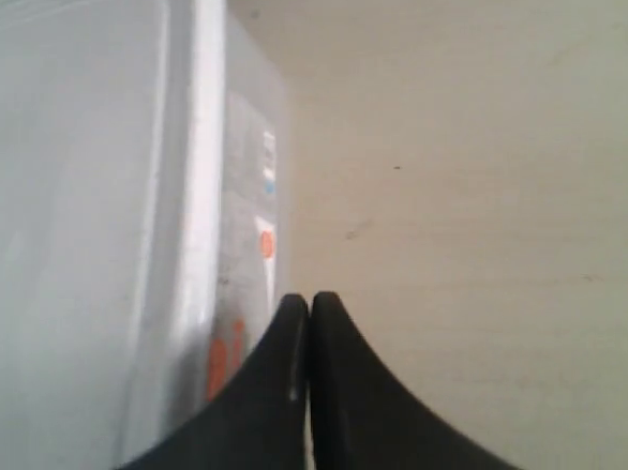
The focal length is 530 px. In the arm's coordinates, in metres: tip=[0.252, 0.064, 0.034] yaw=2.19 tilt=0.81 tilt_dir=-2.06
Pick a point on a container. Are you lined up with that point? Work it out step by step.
Container: at (90, 223)
Where the gripper would land if lowered vertically: (371, 345)
Error right in the image ≈ -0.058 m
Error up in the image ≈ 0.028 m
Image right, in the arm's axes = (cos(yaw), sin(yaw)) = (cos(2.19), sin(2.19)) = (-0.580, 0.814)
Image up, in the arm's axes = (-sin(yaw), cos(yaw)) = (-0.814, -0.580)
Move = error right × image right + error up × image up = -0.058 × (-0.580, 0.814) + 0.028 × (-0.814, -0.580) = (0.011, -0.063) m
Target = tip + move = (0.252, 0.064) + (0.011, -0.063) = (0.263, 0.001) m
Distance to move = √(0.011² + (-0.063)²) = 0.064 m
Lined up (within 0.02 m)? 0.064 ≥ 0.02, so no
